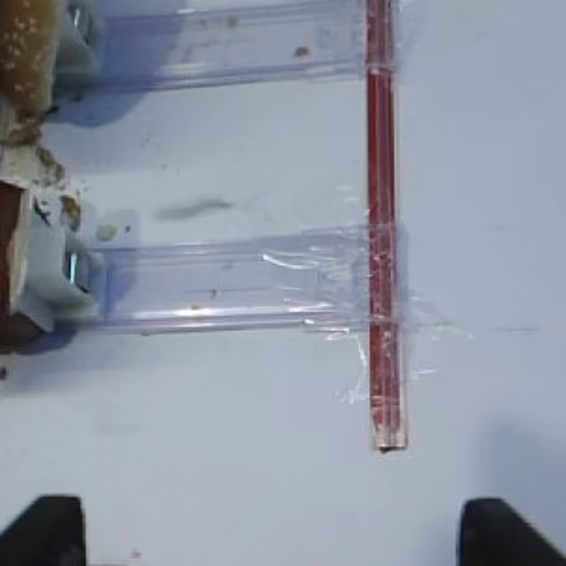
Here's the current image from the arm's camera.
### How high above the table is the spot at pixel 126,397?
0.0 centimetres.

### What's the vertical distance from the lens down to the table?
31.9 centimetres.

